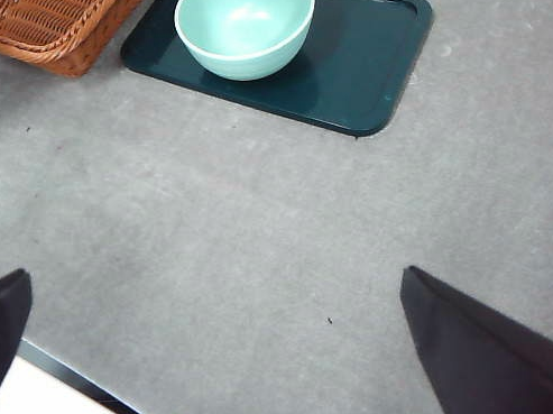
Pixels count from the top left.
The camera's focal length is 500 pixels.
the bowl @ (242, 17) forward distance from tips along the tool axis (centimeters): 38.9
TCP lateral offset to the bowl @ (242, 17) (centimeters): right by 2.5
